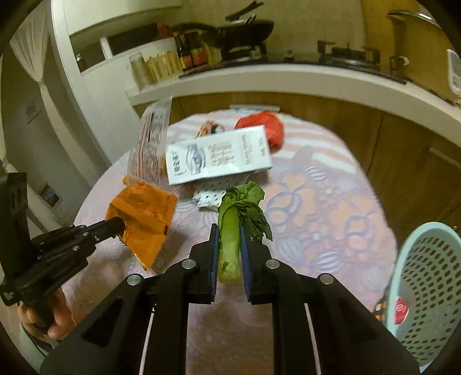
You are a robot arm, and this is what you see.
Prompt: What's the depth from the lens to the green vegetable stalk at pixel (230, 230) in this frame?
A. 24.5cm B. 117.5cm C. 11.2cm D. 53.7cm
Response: C.

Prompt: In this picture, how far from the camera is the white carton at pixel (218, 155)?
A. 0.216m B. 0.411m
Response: A.

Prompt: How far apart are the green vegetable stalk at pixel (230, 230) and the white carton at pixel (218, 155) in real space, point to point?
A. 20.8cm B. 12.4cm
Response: B.

